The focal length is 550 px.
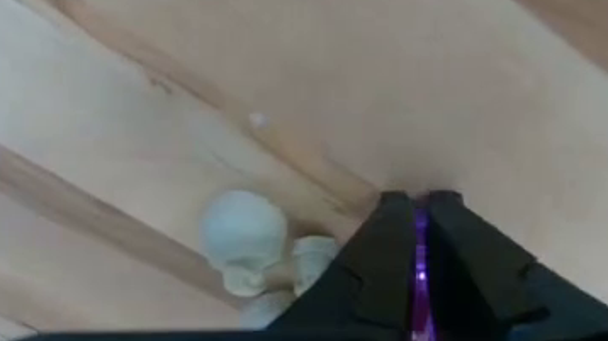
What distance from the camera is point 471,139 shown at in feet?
0.31

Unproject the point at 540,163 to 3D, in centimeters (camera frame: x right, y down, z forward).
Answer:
(4.3, -0.1, 9.5)

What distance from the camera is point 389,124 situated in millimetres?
96

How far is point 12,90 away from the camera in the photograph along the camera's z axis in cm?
11.0

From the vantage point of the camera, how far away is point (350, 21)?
8.5 cm

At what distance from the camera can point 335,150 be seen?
103 millimetres

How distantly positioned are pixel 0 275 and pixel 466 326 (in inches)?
4.90

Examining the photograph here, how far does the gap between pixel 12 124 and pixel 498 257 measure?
9.6cm

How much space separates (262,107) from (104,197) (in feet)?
0.15

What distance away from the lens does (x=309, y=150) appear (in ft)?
0.34

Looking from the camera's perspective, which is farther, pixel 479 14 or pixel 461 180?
pixel 461 180

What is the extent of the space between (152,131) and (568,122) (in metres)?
0.08

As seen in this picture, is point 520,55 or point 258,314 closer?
point 520,55

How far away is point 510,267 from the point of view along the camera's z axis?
71 mm

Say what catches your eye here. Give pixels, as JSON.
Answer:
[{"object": "purple trinket", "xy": [418, 277]}]

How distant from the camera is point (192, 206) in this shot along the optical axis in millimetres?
120

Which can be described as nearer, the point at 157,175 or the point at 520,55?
the point at 520,55

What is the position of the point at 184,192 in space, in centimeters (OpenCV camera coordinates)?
(-2.4, 0.4, 11.8)
